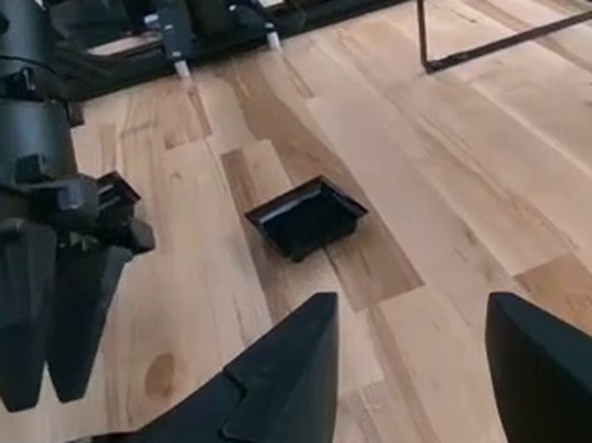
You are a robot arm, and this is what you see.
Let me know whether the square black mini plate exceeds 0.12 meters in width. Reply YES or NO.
NO.
